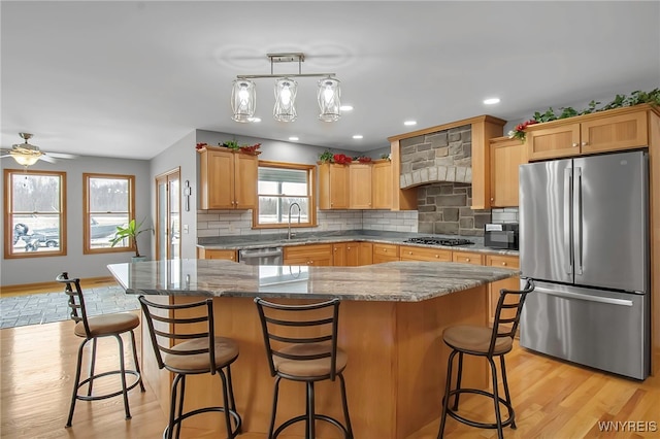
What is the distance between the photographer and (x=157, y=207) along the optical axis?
24.0 feet

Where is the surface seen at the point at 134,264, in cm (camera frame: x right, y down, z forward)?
(-163, 37, 298)

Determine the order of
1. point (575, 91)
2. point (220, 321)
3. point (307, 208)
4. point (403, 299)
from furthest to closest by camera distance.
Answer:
point (307, 208)
point (575, 91)
point (220, 321)
point (403, 299)

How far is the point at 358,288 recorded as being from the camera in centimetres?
199

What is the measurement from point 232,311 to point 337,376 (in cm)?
75

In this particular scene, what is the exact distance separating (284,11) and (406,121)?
2820 mm

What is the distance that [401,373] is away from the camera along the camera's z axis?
2.13m

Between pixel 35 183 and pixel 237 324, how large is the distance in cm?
685

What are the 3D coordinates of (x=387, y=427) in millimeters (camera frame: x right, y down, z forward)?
(332, 1206, 2076)

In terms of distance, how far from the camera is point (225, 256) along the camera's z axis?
15.2ft

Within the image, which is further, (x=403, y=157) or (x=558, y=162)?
(x=403, y=157)

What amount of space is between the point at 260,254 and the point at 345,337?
2902 mm

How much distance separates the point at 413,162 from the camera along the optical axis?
17.5ft

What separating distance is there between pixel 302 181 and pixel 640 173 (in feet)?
14.7

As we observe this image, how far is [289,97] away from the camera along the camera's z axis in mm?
2426

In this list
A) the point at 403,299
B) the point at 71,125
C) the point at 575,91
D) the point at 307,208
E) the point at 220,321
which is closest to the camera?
the point at 403,299

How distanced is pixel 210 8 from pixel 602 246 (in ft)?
11.4

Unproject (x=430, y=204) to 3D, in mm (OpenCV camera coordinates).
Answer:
(1565, -233, 5570)

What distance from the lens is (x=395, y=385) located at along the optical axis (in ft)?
6.81

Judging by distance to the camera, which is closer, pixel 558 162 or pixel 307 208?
pixel 558 162

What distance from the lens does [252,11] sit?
207cm

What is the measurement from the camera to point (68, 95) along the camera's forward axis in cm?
356

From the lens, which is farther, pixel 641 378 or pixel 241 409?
pixel 641 378
